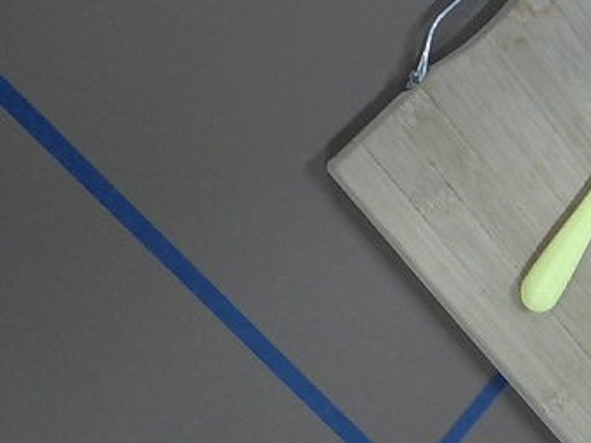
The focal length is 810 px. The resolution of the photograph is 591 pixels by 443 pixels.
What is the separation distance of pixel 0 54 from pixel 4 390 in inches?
6.26

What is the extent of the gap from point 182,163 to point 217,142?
0.066 feet

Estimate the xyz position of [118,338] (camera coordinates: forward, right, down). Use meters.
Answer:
(0.408, -0.087, 0.057)

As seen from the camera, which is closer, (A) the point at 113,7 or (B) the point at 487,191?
(A) the point at 113,7

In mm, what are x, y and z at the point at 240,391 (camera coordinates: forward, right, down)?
(426, -28, 88)

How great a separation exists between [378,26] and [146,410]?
0.231 metres

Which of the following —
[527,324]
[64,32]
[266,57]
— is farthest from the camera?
[527,324]

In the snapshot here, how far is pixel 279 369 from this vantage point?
0.430 metres

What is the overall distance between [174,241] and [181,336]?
48mm

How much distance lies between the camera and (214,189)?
411 millimetres

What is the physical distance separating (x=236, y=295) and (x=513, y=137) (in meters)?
0.172

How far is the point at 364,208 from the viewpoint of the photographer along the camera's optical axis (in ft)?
1.383

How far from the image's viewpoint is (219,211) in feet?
1.355

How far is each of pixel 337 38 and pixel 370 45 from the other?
0.062 ft

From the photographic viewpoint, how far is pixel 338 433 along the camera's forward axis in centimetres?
44.2

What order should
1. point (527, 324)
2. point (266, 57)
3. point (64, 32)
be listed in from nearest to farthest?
point (64, 32) < point (266, 57) < point (527, 324)

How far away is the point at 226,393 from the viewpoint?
424mm

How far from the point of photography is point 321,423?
17.27 inches

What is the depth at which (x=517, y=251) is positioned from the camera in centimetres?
44.1

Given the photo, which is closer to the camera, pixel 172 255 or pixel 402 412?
pixel 172 255

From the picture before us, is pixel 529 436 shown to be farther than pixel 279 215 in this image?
Yes

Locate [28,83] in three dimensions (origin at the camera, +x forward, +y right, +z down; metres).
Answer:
(0.384, -0.126, -0.065)

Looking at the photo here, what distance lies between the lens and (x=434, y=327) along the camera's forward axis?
1.478 feet
